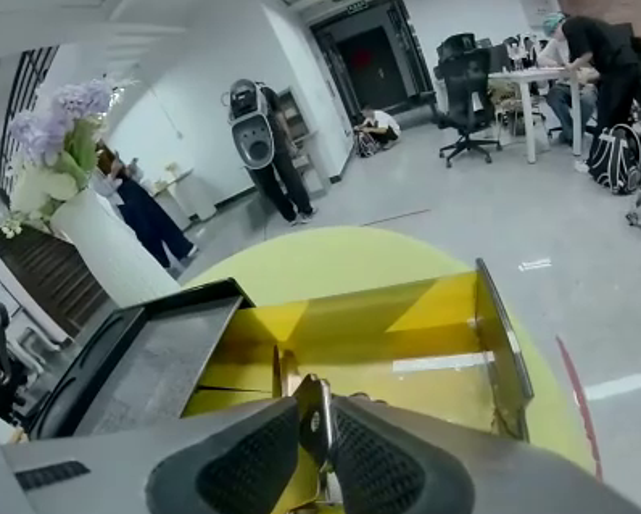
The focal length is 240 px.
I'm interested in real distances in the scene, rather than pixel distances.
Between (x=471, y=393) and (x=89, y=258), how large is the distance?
448 mm

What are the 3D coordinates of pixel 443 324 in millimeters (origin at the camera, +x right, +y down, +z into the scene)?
(86, 46, 154)

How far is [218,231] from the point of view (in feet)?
9.759

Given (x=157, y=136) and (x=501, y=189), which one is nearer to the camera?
(x=501, y=189)

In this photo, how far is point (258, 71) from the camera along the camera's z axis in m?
2.507

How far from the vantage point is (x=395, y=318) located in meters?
0.161

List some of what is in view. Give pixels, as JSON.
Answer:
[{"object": "small metal implement", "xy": [318, 437]}]

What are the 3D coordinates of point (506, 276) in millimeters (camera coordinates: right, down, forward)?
(897, 79, 1005)

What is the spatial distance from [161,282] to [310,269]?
22.9 cm

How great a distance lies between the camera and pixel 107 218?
0.912ft

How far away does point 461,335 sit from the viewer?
0.145 meters

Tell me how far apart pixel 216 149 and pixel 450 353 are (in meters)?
3.762

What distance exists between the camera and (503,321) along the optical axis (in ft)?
0.301

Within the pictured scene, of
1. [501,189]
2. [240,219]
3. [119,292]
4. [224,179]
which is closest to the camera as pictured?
[119,292]

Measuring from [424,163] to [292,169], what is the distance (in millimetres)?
1476

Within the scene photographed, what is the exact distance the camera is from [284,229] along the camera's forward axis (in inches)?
96.38

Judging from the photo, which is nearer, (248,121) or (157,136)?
(248,121)

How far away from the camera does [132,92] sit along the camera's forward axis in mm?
2818
